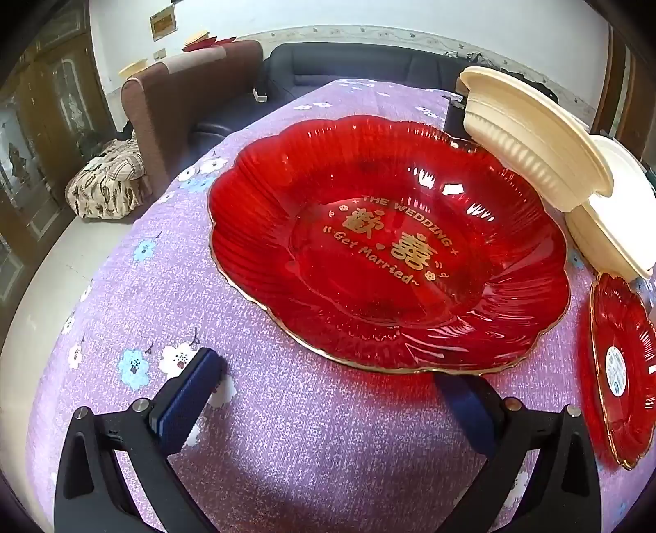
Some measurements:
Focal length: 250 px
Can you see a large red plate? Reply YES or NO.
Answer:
YES
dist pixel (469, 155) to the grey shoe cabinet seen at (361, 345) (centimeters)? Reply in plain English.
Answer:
I can't tell, because I don't see any grey shoe cabinet.
